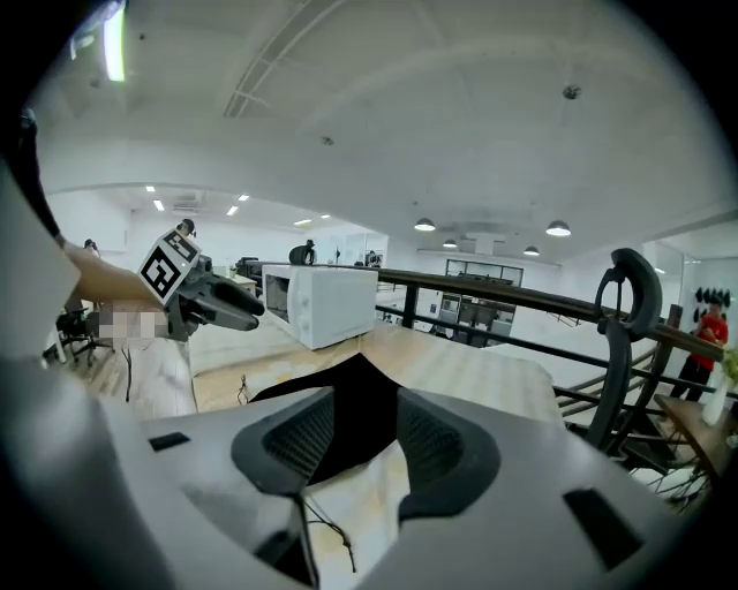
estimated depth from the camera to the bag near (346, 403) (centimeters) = 31.5
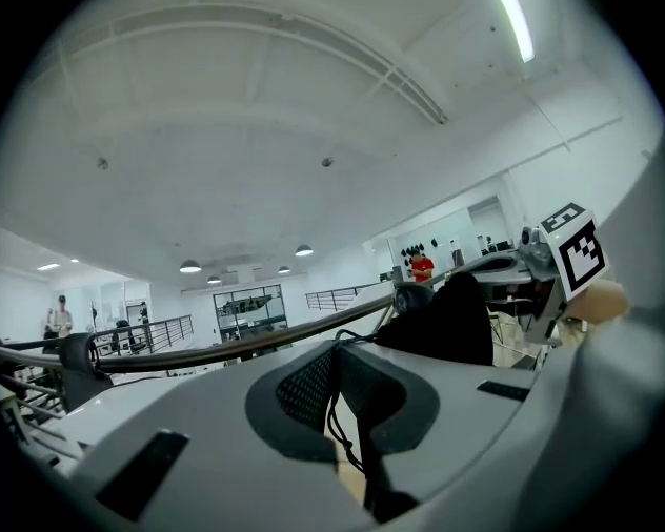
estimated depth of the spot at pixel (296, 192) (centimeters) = 343.5
